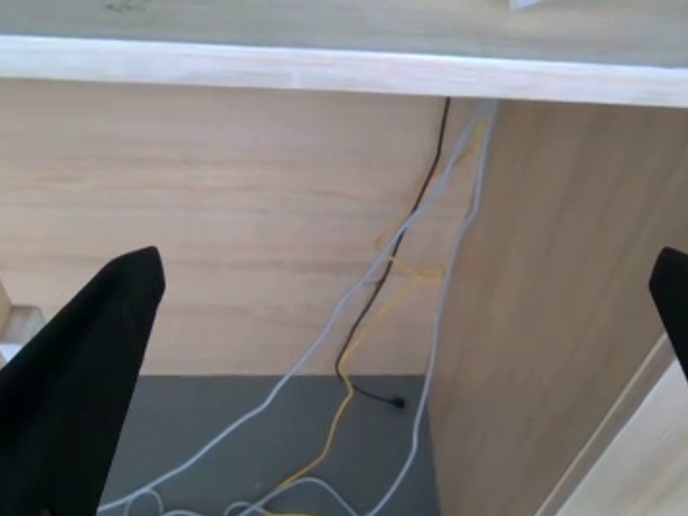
Pixel <347, 376> is how far from the camera? Measured from the camera, pixel <347, 376> is 125.7 centimetres away.
Compare the depth of pixel <438, 414> and pixel <453, 151>. Which is farther? Between pixel <438, 414> and pixel <453, 151>, the more distant from the lens is pixel <438, 414>.
Out of pixel <355, 183> and pixel <575, 324>, which is closer in? Of the two, pixel <355, 183> and pixel <575, 324>, the one nearest the camera is pixel <575, 324>.
distance camera pixel <301, 8> Pixel <301, 8> has a depth from the camera of 24.2 centimetres.
What's the straight distance from pixel <301, 8> over to pixel <355, 183>? The distance from pixel <301, 8> to pixel <355, 183> is 70.2 centimetres.
Need depth of pixel <220, 62> from the camera. Pixel <220, 62> has a depth from the camera of 21.4 centimetres.
Length of the straight line joining pixel <220, 62> and pixel <575, 324>? Going straight from pixel <220, 62> to pixel <575, 324> covers 45.9 centimetres.
Pixel <347, 376> and pixel <453, 151>: distance? Pixel <347, 376> and pixel <453, 151> sit about 55.9 centimetres from each other.
